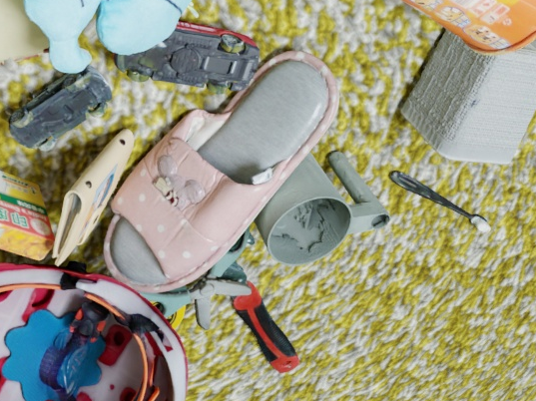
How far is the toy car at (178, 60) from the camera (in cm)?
75.1
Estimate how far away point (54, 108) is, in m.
0.734
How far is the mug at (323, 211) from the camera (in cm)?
86.4
